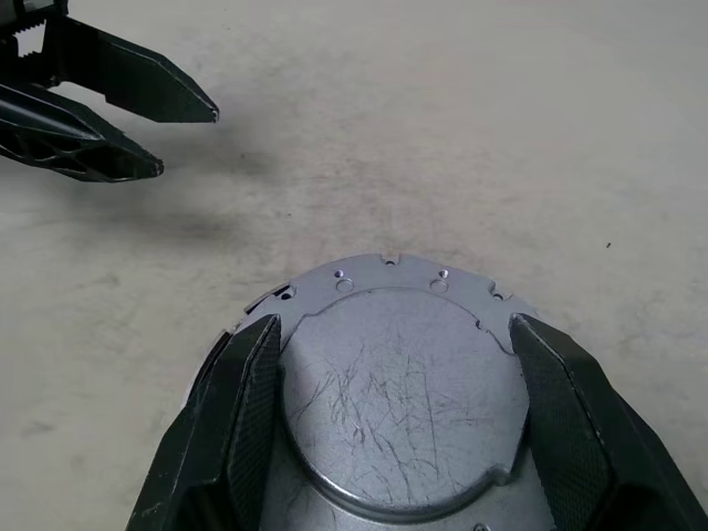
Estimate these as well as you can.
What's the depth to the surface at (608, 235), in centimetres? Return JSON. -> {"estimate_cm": 16.2}
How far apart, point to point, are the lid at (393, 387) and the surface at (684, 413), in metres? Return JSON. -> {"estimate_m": 0.083}
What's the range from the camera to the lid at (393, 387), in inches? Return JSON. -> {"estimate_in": 3.8}
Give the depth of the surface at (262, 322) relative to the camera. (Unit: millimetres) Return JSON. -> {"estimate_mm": 102}
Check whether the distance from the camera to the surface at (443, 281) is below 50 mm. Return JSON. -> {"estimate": false}
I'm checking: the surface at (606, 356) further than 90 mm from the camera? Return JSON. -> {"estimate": true}
